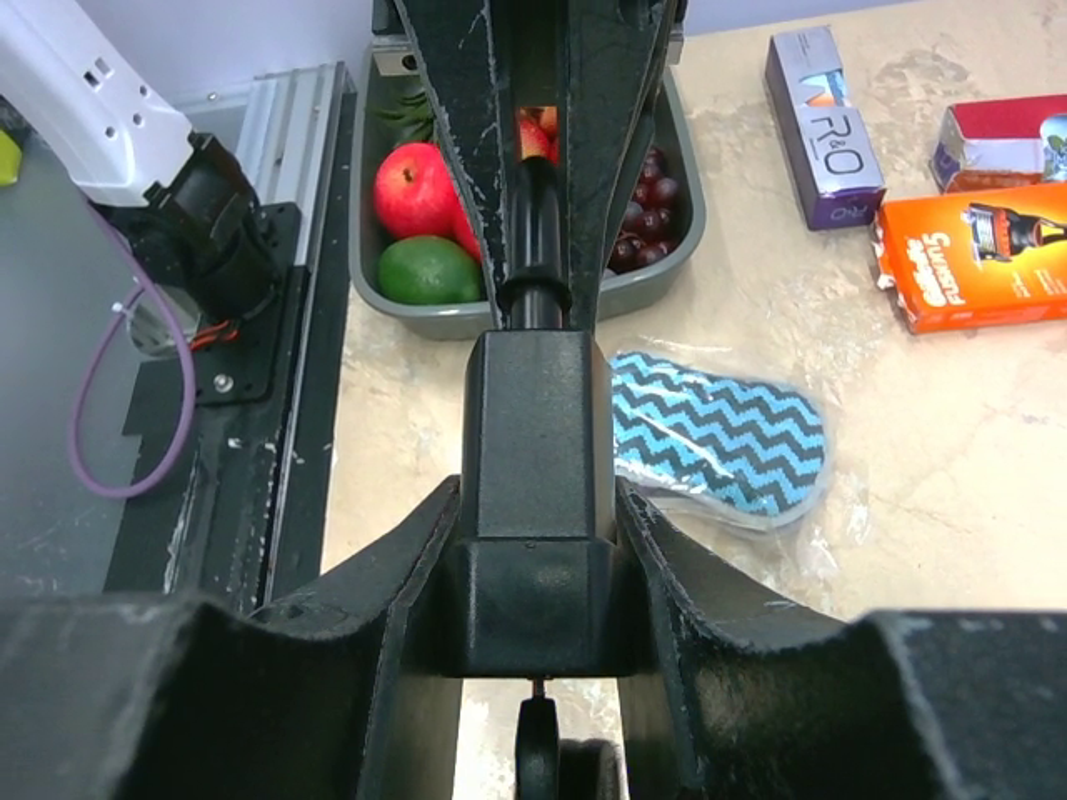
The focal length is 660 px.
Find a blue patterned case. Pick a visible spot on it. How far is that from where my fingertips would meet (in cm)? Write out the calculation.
Where the fingertips would meet: at (540, 489), depth ≈ 14.9 cm
Blue patterned case: at (736, 445), depth ≈ 36.9 cm
Forward = object depth − fingertip depth = 36.9 − 14.9 = 22.0 cm
Right of the fingertips ≈ 10.8 cm
Down from the fingertips ≈ 0.2 cm
Total distance = √(forward² + right² + down²) = √(22.0² + 10.8² + 0.2²) = 24.5 cm
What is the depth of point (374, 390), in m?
0.489
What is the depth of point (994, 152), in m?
0.466
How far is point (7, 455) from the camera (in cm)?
50.0
